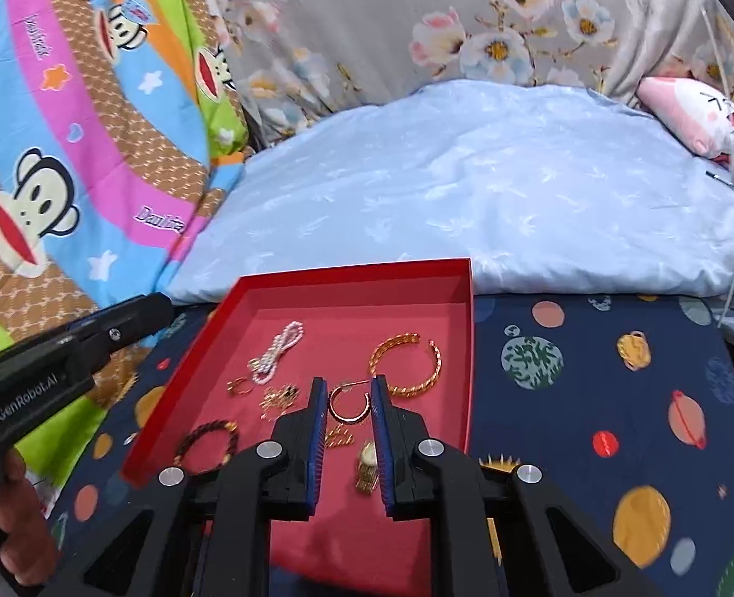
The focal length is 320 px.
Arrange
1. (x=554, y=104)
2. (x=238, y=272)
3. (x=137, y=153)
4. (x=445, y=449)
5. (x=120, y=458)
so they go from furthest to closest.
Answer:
(x=554, y=104)
(x=137, y=153)
(x=238, y=272)
(x=120, y=458)
(x=445, y=449)

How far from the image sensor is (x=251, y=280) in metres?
0.33

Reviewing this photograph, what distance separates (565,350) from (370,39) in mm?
955

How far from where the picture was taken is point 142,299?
0.12m

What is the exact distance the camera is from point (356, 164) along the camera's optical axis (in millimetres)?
554

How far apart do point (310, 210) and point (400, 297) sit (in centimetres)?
22.1

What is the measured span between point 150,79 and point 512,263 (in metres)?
0.83

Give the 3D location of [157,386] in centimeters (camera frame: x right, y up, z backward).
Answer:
(-24.3, -10.1, -30.6)

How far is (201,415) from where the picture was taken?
0.853ft

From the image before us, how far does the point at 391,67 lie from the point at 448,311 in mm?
875

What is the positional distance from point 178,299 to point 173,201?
0.782 ft

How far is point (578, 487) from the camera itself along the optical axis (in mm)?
142

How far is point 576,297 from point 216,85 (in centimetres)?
97.4

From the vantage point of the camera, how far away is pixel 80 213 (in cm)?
37.1

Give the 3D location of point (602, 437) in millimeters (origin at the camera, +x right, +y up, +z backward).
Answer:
(162, -92, -160)

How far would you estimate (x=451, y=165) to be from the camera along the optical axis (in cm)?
45.2

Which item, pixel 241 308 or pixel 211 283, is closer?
pixel 241 308

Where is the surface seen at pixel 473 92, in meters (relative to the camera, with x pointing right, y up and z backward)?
(0.307, 0.581, -0.739)

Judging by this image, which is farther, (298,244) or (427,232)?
(298,244)

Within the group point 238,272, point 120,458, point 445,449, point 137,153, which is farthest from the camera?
point 137,153

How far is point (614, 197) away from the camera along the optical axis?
1.007 ft

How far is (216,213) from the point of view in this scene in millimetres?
559
